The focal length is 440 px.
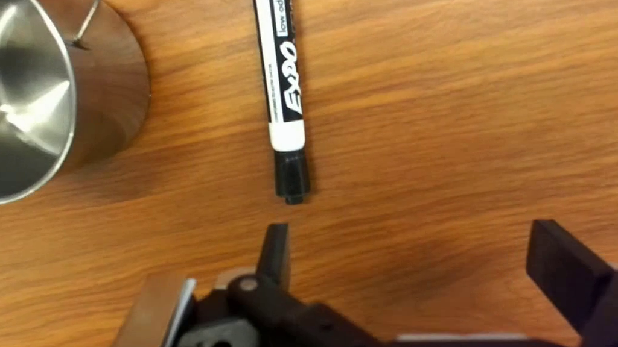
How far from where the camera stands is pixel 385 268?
0.806 ft

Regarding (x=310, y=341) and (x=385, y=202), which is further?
(x=385, y=202)

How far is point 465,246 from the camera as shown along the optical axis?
23.5 centimetres

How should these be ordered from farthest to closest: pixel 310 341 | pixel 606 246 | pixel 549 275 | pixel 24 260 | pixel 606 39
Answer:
pixel 24 260
pixel 606 246
pixel 606 39
pixel 549 275
pixel 310 341

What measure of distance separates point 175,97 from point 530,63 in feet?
0.594

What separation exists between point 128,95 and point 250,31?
67 mm

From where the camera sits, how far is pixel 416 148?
0.228 m

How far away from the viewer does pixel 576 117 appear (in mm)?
211

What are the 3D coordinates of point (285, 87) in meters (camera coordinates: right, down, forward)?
(-0.011, -0.042, 0.218)

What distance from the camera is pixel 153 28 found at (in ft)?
0.774

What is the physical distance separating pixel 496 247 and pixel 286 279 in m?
0.152

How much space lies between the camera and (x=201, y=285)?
0.268 metres

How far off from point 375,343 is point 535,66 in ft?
0.578

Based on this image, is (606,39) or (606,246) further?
(606,246)

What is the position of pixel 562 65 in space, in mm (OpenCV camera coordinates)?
(121, -52, 207)

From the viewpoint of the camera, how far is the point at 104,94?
0.196 metres

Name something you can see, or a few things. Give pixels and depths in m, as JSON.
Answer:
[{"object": "pot", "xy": [110, 84], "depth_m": 0.200}]

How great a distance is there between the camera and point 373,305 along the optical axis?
0.252 meters
